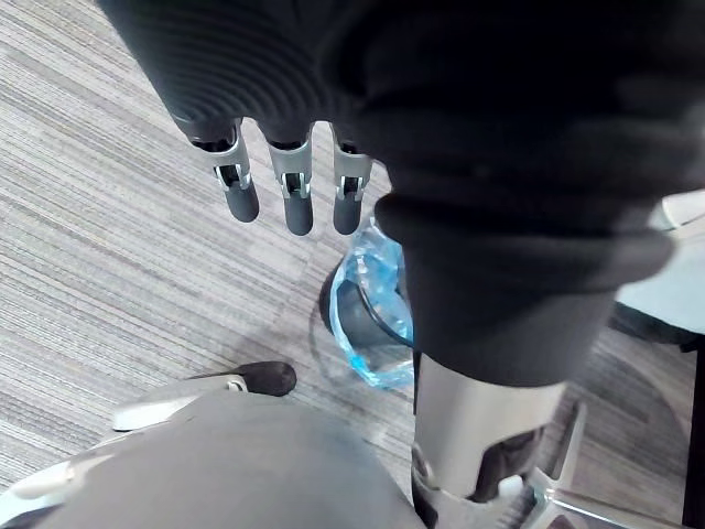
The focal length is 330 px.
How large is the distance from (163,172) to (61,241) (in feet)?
0.621

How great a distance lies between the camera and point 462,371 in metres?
0.090

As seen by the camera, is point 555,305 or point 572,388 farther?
point 572,388

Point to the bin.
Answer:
(369, 315)

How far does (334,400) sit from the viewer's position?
23.74 inches

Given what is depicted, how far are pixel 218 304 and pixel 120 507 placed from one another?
0.450 meters

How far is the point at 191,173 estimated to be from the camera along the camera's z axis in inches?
23.75

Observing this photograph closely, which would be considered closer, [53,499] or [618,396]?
[53,499]

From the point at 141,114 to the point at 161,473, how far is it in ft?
2.126

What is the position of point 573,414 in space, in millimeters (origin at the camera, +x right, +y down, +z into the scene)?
(478, 311, 748)

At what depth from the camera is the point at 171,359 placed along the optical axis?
0.535 meters

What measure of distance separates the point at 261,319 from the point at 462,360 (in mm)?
546

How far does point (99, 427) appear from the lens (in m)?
0.489

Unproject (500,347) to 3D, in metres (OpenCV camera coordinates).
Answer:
(0.033, 0.017, 0.080)

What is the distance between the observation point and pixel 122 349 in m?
0.517

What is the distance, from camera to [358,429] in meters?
0.607

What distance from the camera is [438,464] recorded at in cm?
12.6

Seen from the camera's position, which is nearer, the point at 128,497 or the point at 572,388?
the point at 128,497
